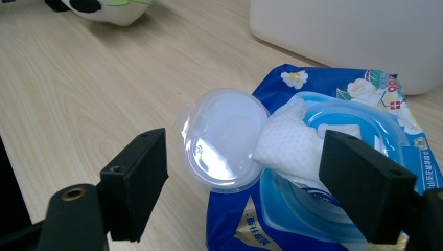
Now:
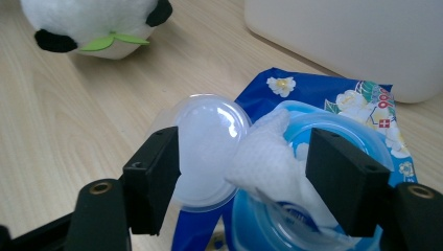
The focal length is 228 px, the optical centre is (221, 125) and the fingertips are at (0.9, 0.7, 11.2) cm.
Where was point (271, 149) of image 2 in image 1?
[294, 130]
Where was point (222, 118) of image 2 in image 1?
[242, 109]
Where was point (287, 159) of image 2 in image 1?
[311, 137]
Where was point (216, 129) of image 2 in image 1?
[238, 119]
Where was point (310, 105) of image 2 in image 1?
[323, 94]
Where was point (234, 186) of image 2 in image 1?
[261, 167]
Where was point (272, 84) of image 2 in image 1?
[285, 77]
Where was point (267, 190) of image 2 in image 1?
[295, 166]
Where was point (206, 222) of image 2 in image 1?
[236, 201]
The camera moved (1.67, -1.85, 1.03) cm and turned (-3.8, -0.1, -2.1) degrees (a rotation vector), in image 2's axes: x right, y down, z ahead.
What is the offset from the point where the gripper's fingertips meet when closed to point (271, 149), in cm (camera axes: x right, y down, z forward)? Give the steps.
Match in image 1: (294, 130)
Lens distortion: small
With the camera's turn undone = (294, 130) rotated by (3.8, 0.1, 2.1) degrees = (295, 118)
Parallax in y = 118 − 149 = -31 px
Pixels from centre = 118 − 125 = -7 px
Depth = (focal length × move down − pixels from centre × move ahead) ÷ parallax = (228 × (-1.85) − (-7) × 1.03) ÷ (-31) = (-421.8 − (-7.21)) ÷ (-31) = -414.59 ÷ (-31) = 13.4 cm
Right of the camera = (x − centre x) × depth ÷ focal length = (271 − 221) × 13.4 ÷ 228 = 2.9 cm
Down from the camera = (y − centre y) × depth ÷ focal length = (149 − 125) × 13.4 ÷ 228 = 1.4 cm
Offset = (right, down, depth) − fingertips = (2.9, 1.4, 13.4) − (0.9, 0.7, 11.2) = (2.0, 0.7, 2.2) cm
Between the fingers? no
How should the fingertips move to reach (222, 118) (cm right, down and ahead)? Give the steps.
Match in image 1: (242, 109)
Lens distortion: small
With the camera's turn undone = (242, 109) rotated by (3.8, 0.1, 2.1) degrees = (243, 95)
Parallax in y = 95 − 118 = -23 px
Pixels from centre = 95 − 125 = -30 px
Depth = (focal length × move down − pixels from centre × move ahead) ÷ parallax = (228 × (-1.85) − (-30) × 1.03) ÷ (-23) = (-421.8 − (-30.9)) ÷ (-23) = -390.9 ÷ (-23) = 17.0 cm
Right of the camera = (x − centre x) × depth ÷ focal length = (222 − 221) × 17.0 ÷ 228 = 0.1 cm
Down from the camera = (y − centre y) × depth ÷ focal length = (118 − 125) × 17.0 ÷ 228 = -0.5 cm
Offset = (right, down, depth) − fingertips = (0.1, -0.5, 17.0) − (0.9, 0.7, 11.2) = (-0.8, -1.2, 5.8) cm
Between the fingers? no
